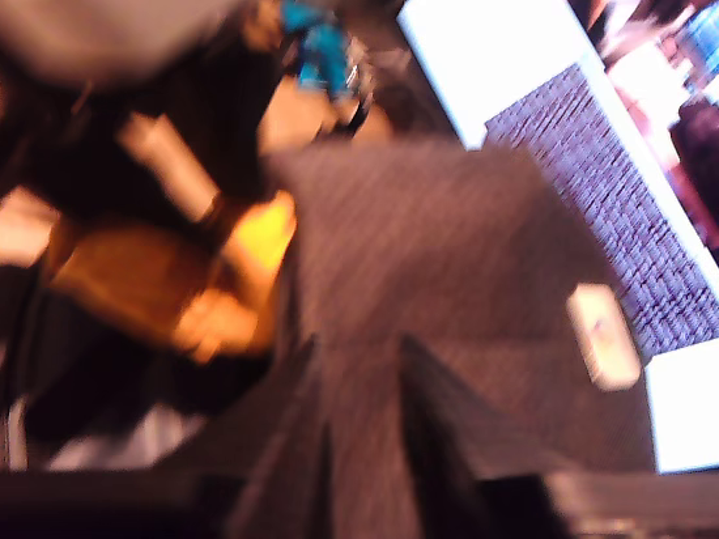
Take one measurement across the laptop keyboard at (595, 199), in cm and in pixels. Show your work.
Actual span ≈ 26.5 cm
Edges: (528, 96), (689, 344)
Apparent span = sqrt((689 - 528)^2 + (344 - 96)^2) = 296 px
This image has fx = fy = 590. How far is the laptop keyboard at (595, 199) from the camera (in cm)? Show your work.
Depth = focal length * actual span / apparent span = 590 * 26.5 / 296 = 52.8 cm
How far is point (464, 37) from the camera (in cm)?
60.1
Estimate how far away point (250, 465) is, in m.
0.078
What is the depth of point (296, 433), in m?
0.094
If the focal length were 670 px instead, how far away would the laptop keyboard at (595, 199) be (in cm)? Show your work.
Depth = focal length * actual span / apparent span = 670 * 26.5 / 296 = 60.0 cm
